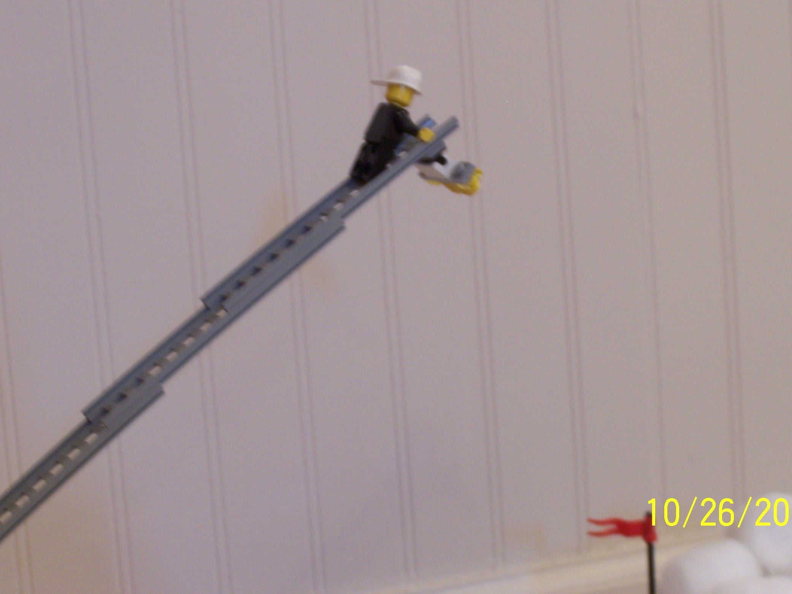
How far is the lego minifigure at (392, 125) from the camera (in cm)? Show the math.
Opposite edges: (395, 66), (367, 182)
True size ≈ 4.2 cm
Size in pixels = √((395 - 367)² + (182 - 66)²) = 119 px
Focal length ≈ 2080 px
Depth = focal length · true size / size in pixels = 2080 · 4.2 / 119 = 73.4 cm
